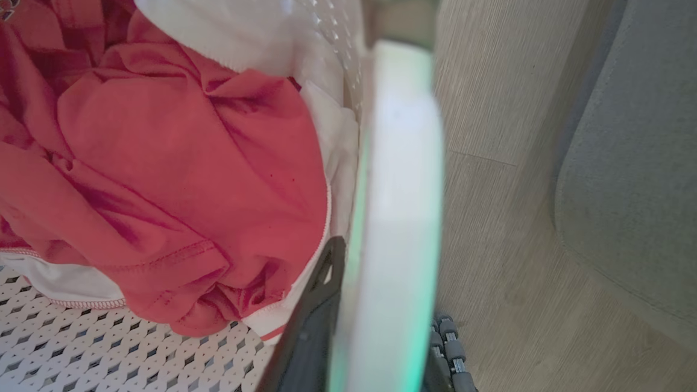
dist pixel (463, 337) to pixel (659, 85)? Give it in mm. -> As the crow flies, pixel (463, 337) to pixel (659, 85) is 400 millimeters.
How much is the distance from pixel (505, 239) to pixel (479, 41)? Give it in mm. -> The vector from pixel (505, 239) to pixel (479, 41) has a length of 267 millimeters.
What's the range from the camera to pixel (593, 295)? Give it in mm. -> Pixel (593, 295) has a depth from the camera of 432 millimeters.
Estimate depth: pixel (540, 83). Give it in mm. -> From the viewpoint of this photo, pixel (540, 83) is 366 millimeters away.
